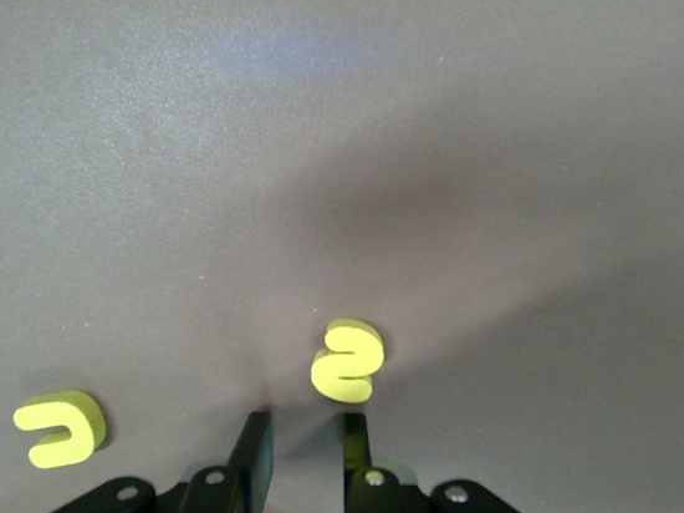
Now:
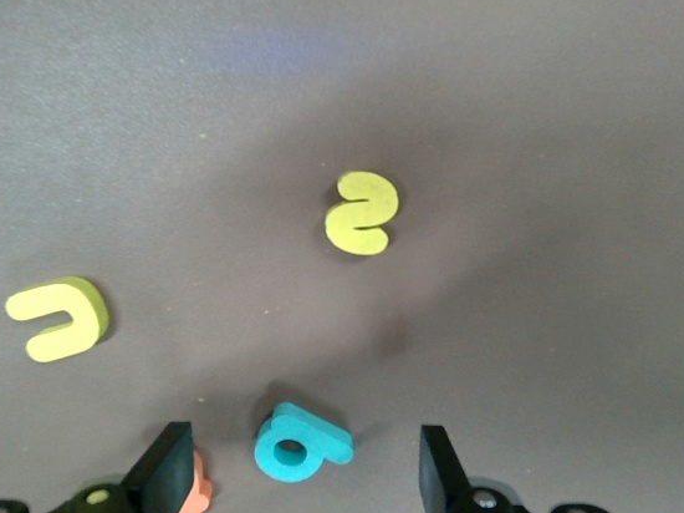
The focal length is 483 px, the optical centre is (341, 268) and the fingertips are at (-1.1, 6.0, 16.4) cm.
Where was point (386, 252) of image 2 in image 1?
[369, 399]
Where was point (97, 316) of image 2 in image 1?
[93, 433]
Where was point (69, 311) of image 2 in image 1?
[68, 426]
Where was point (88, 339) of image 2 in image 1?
[84, 452]
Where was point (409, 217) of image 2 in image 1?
[397, 365]
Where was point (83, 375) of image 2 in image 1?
[80, 479]
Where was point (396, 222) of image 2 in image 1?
[381, 371]
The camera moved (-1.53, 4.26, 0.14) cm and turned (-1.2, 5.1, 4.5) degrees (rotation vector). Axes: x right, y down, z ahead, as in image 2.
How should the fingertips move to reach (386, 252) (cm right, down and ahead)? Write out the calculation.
Same point in image 1: (369, 399)
Lens distortion: small
With the camera's turn undone = (369, 399) rotated by (1.2, -5.1, -4.5) degrees = (336, 387)
Disparity in y = 387 − 252 = 135 px
Pixels from centre = 387 − 268 = 119 px
Depth = (focal length × move down − pixels from centre × move ahead) / disparity = (483 × 4.26 − 119 × 0.14) / 135 = (2057.58 − 16.66) / 135 = 2040.92 / 135 = 15.1 cm
Right of the camera = (x − centre x) × depth / focal length = (386 − 341) × 15.1 / 483 = 1.4 cm
Down from the camera = (y − centre y) × depth / focal length = (252 − 268) × 15.1 / 483 = -0.5 cm
Offset = (right, down, depth) − fingertips = (1.4, -0.5, 15.1) − (-1.1, 6.0, 16.4) = (2.5, -6.5, -1.3) cm
Between the fingers? no
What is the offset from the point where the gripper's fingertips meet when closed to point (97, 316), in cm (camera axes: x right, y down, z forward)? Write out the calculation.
Same point in image 1: (93, 433)
Lens distortion: small
With the camera's turn undone = (93, 433) rotated by (1.2, -5.1, -4.5) degrees = (52, 451)
Disparity in y = 451 − 316 = 135 px
Pixels from centre = 451 − 268 = 183 px
Depth = (focal length × move down − pixels from centre × move ahead) / disparity = (483 × 4.26 − 183 × 0.14) / 135 = (2057.58 − 25.62) / 135 = 2031.96 / 135 = 15.1 cm
Right of the camera = (x − centre x) × depth / focal length = (97 − 341) × 15.1 / 483 = -7.6 cm
Down from the camera = (y − centre y) × depth / focal length = (316 − 268) × 15.1 / 483 = 1.5 cm
Offset = (right, down, depth) − fingertips = (-7.6, 1.5, 15.1) − (-1.1, 6.0, 16.4) = (-6.5, -4.5, -1.3) cm
Between the fingers? no
